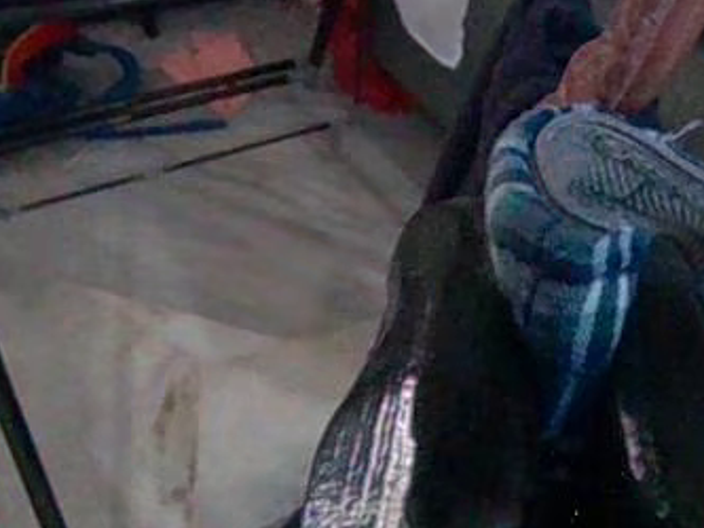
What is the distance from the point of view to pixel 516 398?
0.062 m

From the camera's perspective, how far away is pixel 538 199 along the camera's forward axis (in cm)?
6.8

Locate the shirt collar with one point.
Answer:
[607, 216]

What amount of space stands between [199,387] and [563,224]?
93.1 cm

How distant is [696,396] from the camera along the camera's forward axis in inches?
2.29

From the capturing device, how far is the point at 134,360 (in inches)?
39.16

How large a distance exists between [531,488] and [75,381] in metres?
0.972

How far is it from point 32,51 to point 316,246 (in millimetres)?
481

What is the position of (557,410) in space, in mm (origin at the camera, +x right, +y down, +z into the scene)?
(15, 11, 64)

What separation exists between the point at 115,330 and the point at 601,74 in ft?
3.245

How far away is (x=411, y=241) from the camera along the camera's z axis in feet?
0.261

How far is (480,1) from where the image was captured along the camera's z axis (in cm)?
87.5

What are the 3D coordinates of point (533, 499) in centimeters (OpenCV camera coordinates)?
(1.3, 1.7, 6.0)

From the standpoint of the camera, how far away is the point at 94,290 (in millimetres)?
1063

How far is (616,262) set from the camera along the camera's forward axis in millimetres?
63
